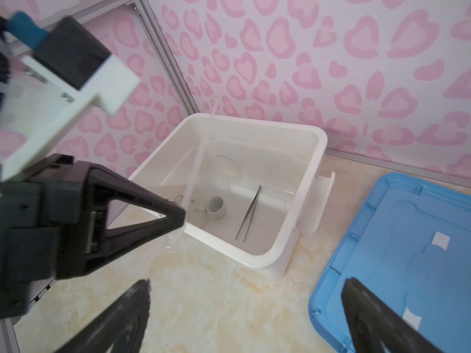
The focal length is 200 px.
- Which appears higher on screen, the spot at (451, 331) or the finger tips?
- The finger tips are higher in the picture.
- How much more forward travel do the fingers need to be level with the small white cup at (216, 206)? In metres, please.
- Projected onto the approach axis, the distance from the fingertips to the small white cup at (216, 206) comes to 0.339 m.
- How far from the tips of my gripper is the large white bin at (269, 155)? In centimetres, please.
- The straight-line distance between the gripper tips and the large white bin at (269, 155) is 34.8 cm.
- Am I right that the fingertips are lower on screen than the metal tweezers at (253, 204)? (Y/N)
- Y.
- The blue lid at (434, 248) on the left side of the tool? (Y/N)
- N
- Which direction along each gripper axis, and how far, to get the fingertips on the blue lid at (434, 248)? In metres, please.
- The hand-frame displacement from the fingertips to the blue lid at (434, 248) is 0.316 m to the right, 0.157 m down and 0.178 m forward.
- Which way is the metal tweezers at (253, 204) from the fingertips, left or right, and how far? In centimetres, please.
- Lining my fingers up with the metal tweezers at (253, 204) takes a sideways move of 2.5 cm to the right.
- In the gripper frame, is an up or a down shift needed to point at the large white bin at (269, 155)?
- To aim directly at the large white bin at (269, 155), the end effector must shift, in its own frame, down.
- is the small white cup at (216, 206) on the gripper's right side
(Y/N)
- N
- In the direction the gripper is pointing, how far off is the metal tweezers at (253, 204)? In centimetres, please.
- Along where the gripper points, the separation between its tips and the metal tweezers at (253, 204) is 33.9 cm.
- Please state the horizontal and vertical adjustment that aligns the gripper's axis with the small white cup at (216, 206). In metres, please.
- To line the gripper up with the small white cup at (216, 206) in its own frame, it should move 0.066 m to the left and 0.189 m down.
